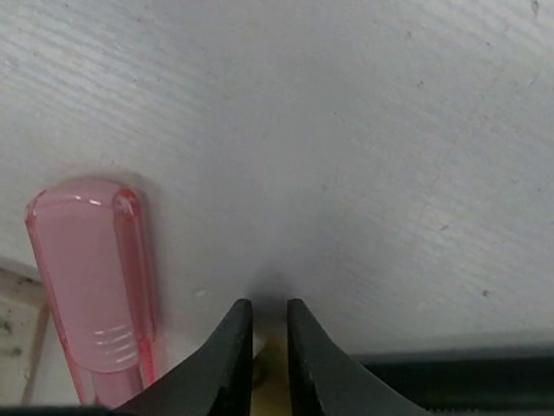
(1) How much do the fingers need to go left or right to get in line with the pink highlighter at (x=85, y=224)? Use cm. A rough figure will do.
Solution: Maybe 4 cm to the left.
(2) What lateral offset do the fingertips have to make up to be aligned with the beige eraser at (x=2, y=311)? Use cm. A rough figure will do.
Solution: From here, 7 cm to the left.
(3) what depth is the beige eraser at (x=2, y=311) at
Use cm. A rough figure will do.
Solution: It's about 14 cm away.
